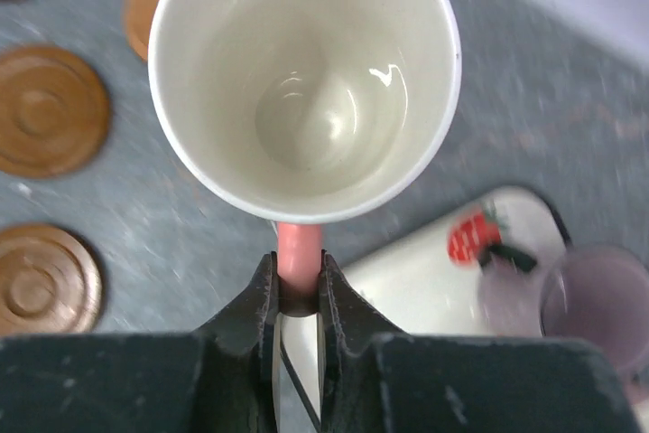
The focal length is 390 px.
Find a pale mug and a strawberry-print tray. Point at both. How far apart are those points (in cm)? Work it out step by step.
Pale mug: pixel (306, 86), depth ≈ 14.7 cm
Strawberry-print tray: pixel (415, 279), depth ≈ 33.6 cm
Offset in the image plane ≈ 13.9 cm
Depth offset = 33.6 - 14.7 = 18.9 cm
Total distance = √(offset in the image plane² + depth offset²) = √(13.9² + 18.9²) = 23.5 cm
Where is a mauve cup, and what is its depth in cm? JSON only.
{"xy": [585, 297], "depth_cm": 29.7}
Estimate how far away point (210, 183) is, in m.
0.100
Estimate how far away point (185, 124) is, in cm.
10.8
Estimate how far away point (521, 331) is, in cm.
27.7
